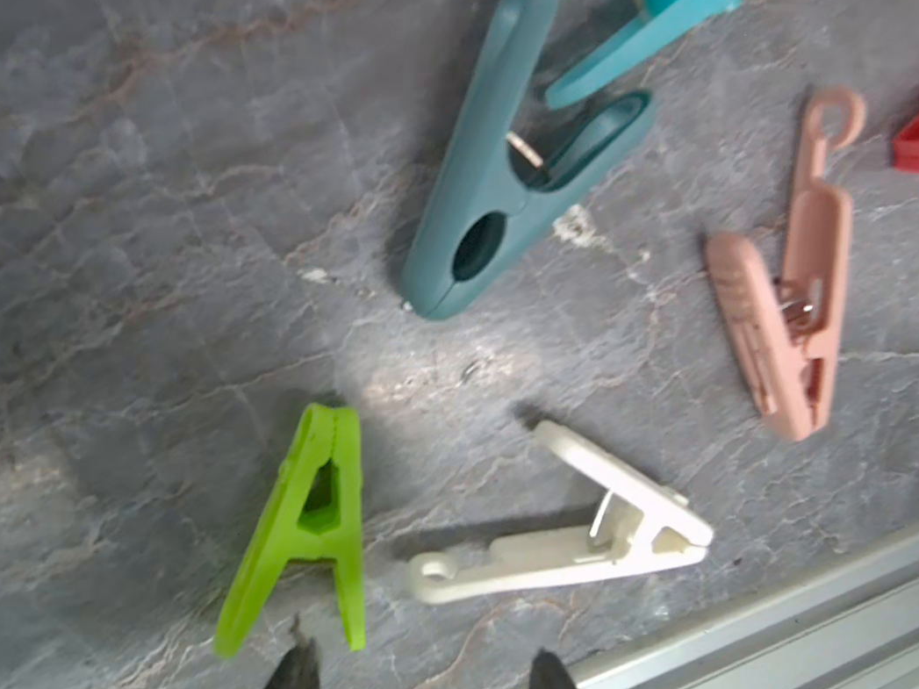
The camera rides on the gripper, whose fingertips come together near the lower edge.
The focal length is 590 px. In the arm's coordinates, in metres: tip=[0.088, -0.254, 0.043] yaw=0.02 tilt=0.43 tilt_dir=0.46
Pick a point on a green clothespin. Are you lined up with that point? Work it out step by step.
Green clothespin: pixel (312, 513)
Going straight down, the gripper lands at: (363, 566)
Gap right in the image ≈ -0.009 m
Gap up in the image ≈ 0.011 m
Image right, in the arm's axes = (cos(yaw), sin(yaw)) = (cos(0.02), sin(0.02)) = (1.000, 0.020)
Image up, in the arm's axes = (-sin(yaw), cos(yaw)) = (-0.020, 1.000)
Move = gap right × image right + gap up × image up = -0.009 × (1.000, 0.020) + 0.011 × (-0.020, 1.000) = (-0.009, 0.011) m
New position = tip + move = (0.088, -0.254) + (-0.009, 0.011) = (0.079, -0.243) m
Distance to move = √((-0.009)² + 0.011²) = 0.014 m
Lined up (within 0.02 m)? 0.014 < 0.02, so yes
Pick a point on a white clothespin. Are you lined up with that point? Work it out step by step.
White clothespin: pixel (645, 534)
Going straight down, the gripper lands at: (363, 566)
Gap right in the image ≈ 0.065 m
Gap up in the image ≈ -0.003 m
Image right, in the arm's axes = (cos(yaw), sin(yaw)) = (cos(0.02), sin(0.02)) = (1.000, 0.020)
Image up, in the arm's axes = (-sin(yaw), cos(yaw)) = (-0.020, 1.000)
Move = gap right × image right + gap up × image up = 0.065 × (1.000, 0.020) + (-0.003) × (-0.020, 1.000) = (0.065, -0.002) m
New position = tip + move = (0.088, -0.254) + (0.065, -0.002) = (0.153, -0.256) m
Distance to move = √(0.065² + (-0.002)²) = 0.065 m
Lined up (within 0.02 m)? 0.065 ≥ 0.02, so no
